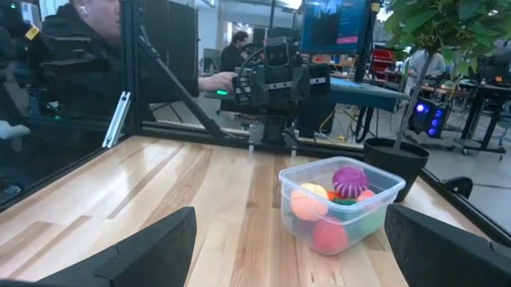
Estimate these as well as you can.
(1) Give the lateral move that would center the gripper on the produce seen at (308,204). I need it in centimetres. Reply in plain English.
Solution: 4.6 centimetres to the right to line up with the produce seen at (308,204).
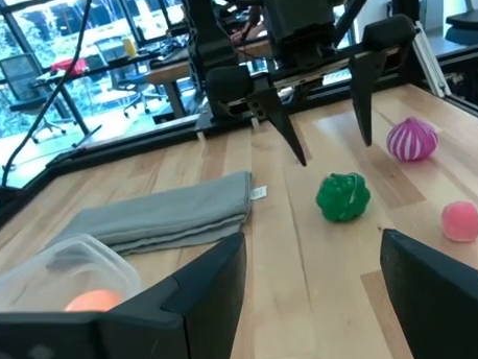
(2) Give the lateral move that would center the gripper on the pepper seen at (344,196). I need it in centimetres. Reply in plain English.
Solution: 5.0 centimetres to the right to line up with the pepper seen at (344,196).
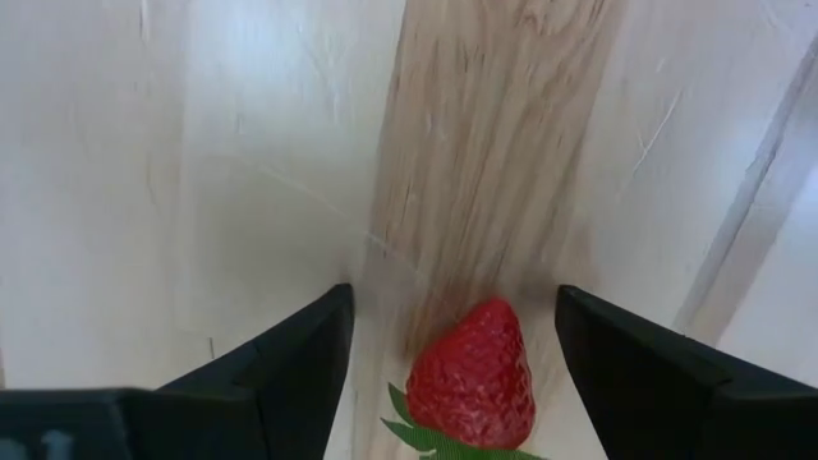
(3) Give the lateral move that would center the gripper on the red strawberry seen at (473,377). I need it in centimetres. Reply in plain English.
Solution: 0.5 centimetres to the right to line up with the red strawberry seen at (473,377).
